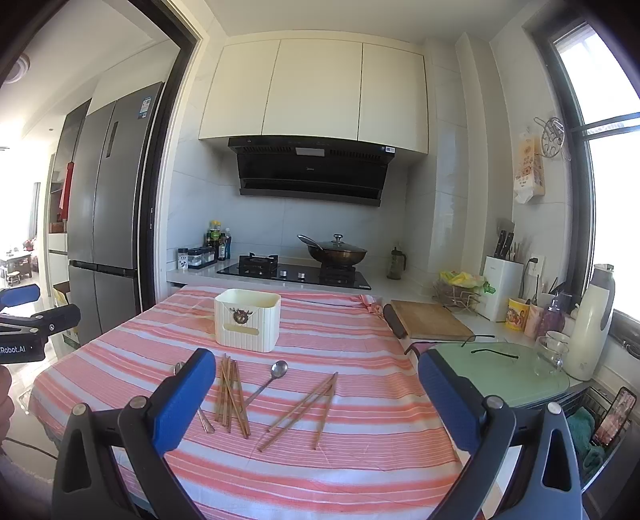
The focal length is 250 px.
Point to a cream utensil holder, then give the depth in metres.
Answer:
(247, 320), 0.573 metres

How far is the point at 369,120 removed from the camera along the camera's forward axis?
1.051m

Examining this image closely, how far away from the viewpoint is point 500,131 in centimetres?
74.6

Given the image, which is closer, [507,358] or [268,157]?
[507,358]

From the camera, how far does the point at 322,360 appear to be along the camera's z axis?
1.915ft

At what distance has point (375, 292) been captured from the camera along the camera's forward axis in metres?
1.076

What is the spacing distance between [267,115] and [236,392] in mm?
1254

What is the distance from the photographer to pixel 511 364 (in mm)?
412

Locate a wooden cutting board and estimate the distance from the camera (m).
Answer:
(430, 320), 0.699 m

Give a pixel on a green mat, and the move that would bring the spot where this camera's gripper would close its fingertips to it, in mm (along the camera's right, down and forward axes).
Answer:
[500, 368], offset (410, 168, 274)

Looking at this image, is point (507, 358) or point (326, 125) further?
point (326, 125)

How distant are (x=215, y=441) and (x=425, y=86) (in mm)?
1688

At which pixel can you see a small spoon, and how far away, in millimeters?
(266,382), 470 millimeters

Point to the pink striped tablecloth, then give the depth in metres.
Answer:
(360,340), 0.698 metres

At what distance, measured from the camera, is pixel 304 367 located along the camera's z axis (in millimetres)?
545

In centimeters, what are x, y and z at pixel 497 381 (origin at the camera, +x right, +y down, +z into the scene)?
(36.9, 21.2, 36.3)

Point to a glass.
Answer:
[551, 354]

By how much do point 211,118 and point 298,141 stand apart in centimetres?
53.4

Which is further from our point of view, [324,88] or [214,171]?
[214,171]

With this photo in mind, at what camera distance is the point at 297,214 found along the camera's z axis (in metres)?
1.535

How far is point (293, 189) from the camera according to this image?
1.405 m

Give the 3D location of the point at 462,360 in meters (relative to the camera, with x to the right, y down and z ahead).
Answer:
(0.332, 0.189, 0.461)

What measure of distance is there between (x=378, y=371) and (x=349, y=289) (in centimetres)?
56.5
